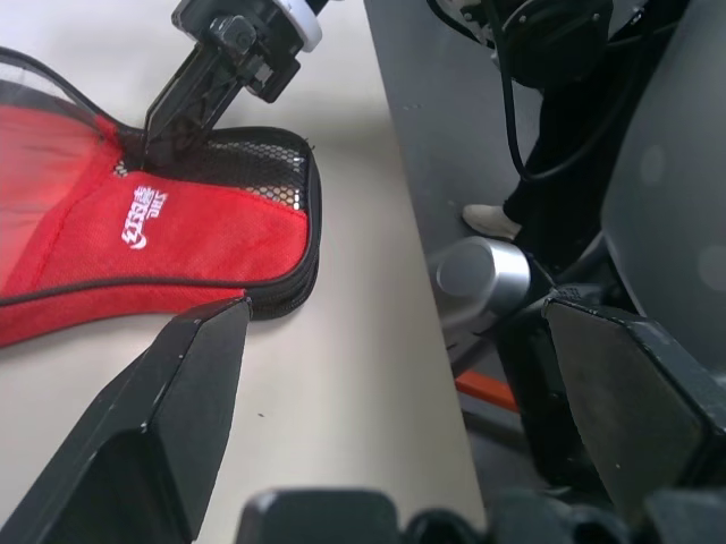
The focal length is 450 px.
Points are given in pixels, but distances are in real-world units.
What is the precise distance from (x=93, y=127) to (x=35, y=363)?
13.4 centimetres

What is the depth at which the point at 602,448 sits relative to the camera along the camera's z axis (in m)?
0.08

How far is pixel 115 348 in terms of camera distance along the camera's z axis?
0.621 ft

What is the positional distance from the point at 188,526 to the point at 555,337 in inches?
3.19

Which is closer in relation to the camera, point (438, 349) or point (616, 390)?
point (616, 390)

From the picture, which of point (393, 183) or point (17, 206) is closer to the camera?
point (17, 206)

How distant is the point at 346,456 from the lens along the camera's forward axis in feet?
0.60

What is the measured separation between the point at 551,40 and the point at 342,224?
15.8 cm

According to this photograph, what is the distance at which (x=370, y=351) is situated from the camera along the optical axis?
21.7cm

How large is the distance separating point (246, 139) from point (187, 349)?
20.1 centimetres

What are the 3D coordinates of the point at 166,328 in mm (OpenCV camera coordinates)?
(-33, 9, 76)

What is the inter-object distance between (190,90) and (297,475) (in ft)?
0.61

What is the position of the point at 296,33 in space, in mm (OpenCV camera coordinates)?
(-33, -122, 220)

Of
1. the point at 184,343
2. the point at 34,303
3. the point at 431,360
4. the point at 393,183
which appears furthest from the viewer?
the point at 393,183

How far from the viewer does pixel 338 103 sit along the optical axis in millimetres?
324

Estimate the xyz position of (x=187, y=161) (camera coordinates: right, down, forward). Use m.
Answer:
(-0.092, -0.062, 0.235)

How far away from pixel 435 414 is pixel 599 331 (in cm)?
13.2

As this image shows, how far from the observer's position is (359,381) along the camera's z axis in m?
0.20

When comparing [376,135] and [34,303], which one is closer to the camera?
[34,303]

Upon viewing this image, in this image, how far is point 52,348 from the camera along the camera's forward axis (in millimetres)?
184

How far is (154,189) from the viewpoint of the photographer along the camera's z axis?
0.21 metres

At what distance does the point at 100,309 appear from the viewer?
0.610 ft

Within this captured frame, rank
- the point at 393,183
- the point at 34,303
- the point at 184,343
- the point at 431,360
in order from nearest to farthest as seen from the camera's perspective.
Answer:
the point at 184,343 < the point at 34,303 < the point at 431,360 < the point at 393,183
